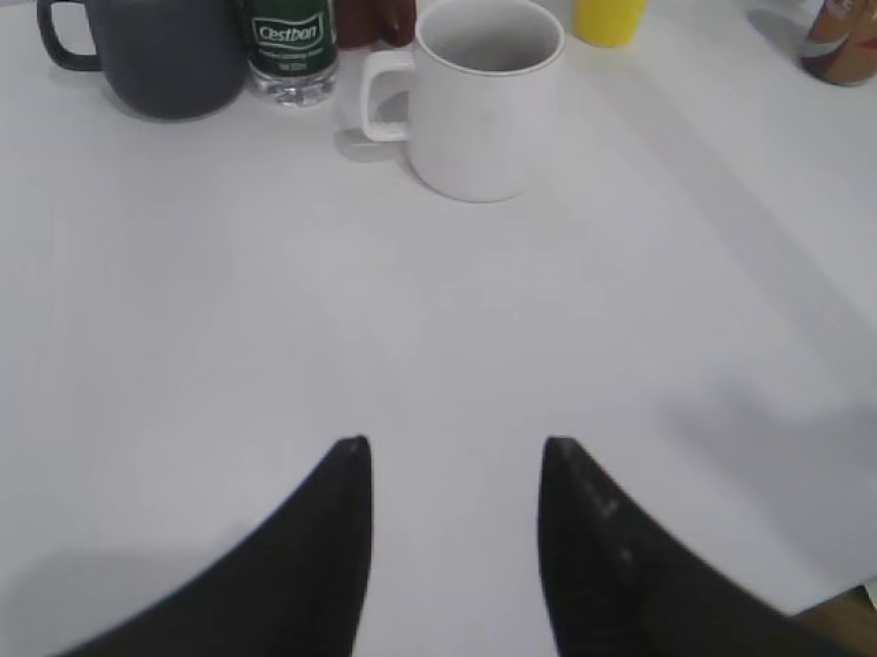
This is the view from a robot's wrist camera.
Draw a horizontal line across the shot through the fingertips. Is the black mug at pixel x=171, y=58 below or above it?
Above.
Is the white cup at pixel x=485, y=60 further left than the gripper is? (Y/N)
N.
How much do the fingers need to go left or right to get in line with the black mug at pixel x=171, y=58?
16.2 centimetres left.
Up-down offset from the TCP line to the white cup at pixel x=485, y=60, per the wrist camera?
6.4 centimetres up.
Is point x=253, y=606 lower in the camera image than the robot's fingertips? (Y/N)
Y.
